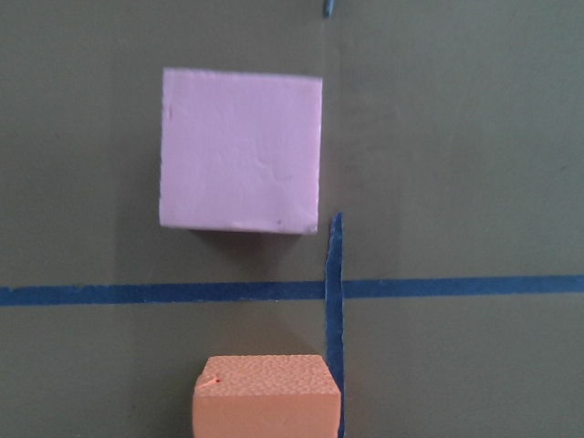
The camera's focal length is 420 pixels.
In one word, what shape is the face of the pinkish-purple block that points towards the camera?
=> Square
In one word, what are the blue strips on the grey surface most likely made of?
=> Tape
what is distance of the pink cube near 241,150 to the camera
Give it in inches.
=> 6.6 inches
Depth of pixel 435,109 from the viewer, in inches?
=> 9.3 inches
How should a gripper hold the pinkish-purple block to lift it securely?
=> Gently, by two opposite sides
